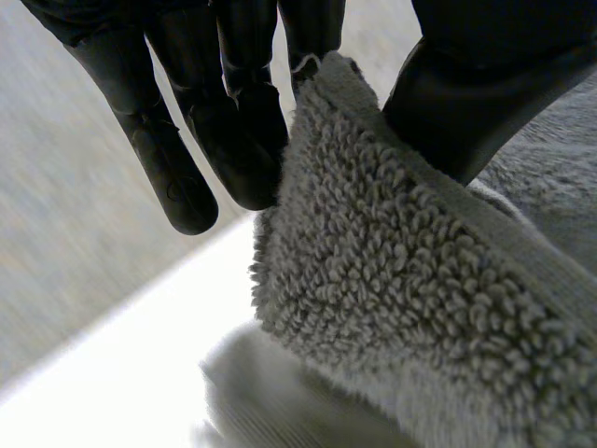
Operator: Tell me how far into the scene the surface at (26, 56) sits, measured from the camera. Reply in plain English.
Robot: The depth is 18.9 inches.
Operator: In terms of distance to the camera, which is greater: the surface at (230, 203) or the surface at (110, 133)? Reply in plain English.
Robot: I think the surface at (230, 203).
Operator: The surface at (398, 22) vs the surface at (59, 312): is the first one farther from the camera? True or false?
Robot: true
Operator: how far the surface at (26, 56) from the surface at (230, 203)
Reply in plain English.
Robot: Estimated: 13.6 inches.
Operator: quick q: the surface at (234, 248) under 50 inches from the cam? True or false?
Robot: true
